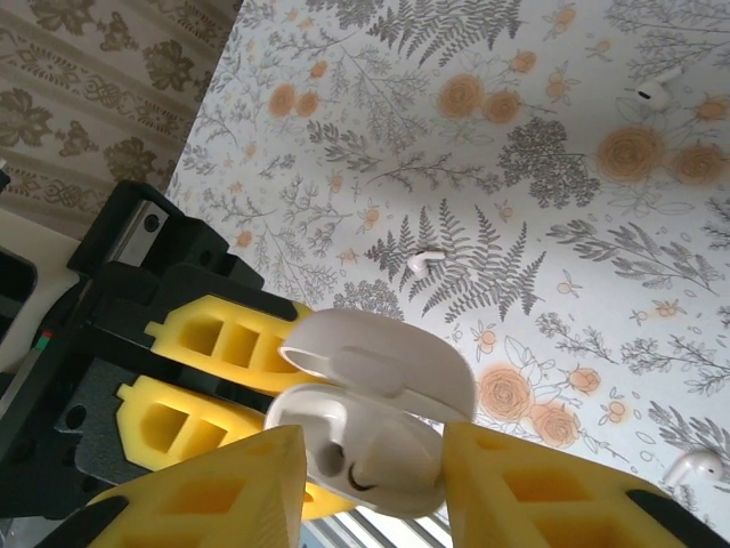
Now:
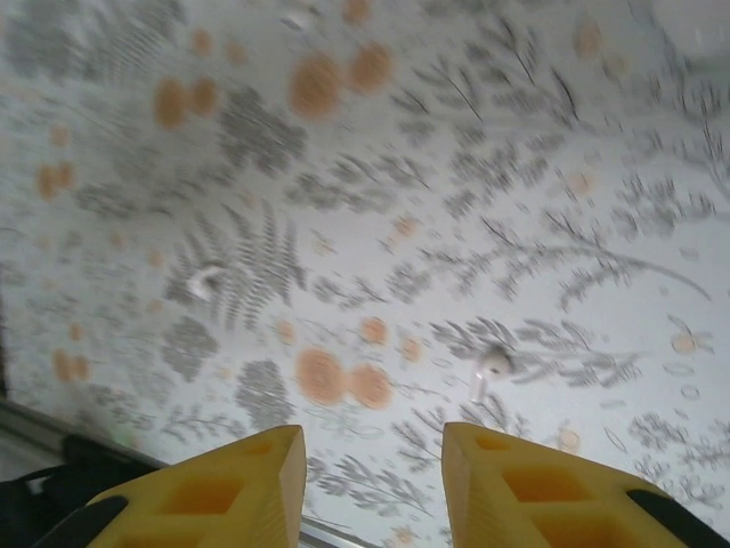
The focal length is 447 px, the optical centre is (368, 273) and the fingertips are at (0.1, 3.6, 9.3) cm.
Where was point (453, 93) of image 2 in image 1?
out of view
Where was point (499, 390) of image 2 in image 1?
[696, 486]
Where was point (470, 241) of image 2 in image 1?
out of view
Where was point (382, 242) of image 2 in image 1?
[634, 312]
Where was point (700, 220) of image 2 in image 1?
out of view
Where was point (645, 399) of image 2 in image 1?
out of view
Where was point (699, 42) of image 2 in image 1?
out of view
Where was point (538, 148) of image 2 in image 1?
out of view
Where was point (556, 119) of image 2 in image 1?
out of view
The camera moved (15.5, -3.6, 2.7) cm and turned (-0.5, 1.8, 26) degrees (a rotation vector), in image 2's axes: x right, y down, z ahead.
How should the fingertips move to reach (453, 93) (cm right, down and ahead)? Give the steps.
Match in image 1: out of view, so can't triangulate
Estimated depth: about 24.5 cm
Right of the camera = (x - centre x) * depth / focal length = (453 - 368) * 24.5 / 447 = 4.7 cm
Down from the camera = (y - centre y) * depth / focal length = (93 - 273) * 24.5 / 447 = -9.9 cm
From the fingertips = (right, down, depth) - fingertips = (4.7, -9.9, 24.5) - (0.1, 3.6, 9.3) = (4.6, -13.5, 15.2) cm
Between the fingers? no
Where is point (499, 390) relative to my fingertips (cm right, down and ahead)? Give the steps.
Match in image 1: (696, 486)
Lens distortion: small
Corrected for the turn = (696, 486) rotated by (0.5, -1.8, -26) degrees = (731, 319)
Disparity in x = 731 - 499 = 232 px
Pixels from centre = 731 - 368 = 363 px
Depth = (focal length * move right - pixels from centre * move ahead) / disparity = (447 * 15.5 - 363 * 2.7) / 232 = (6928.5 - 980.1) / 232 = 5948.4 / 232 = 25.6 cm
Right of the camera = (x - centre x) * depth / focal length = (499 - 368) * 25.6 / 447 = 7.5 cm
Down from the camera = (y - centre y) * depth / focal length = (390 - 273) * 25.6 / 447 = 6.7 cm
From the fingertips = (right, down, depth) - fingertips = (7.5, 6.7, 25.6) - (0.1, 3.6, 9.3) = (7.4, 3.1, 16.3) cm
Between the fingers? no
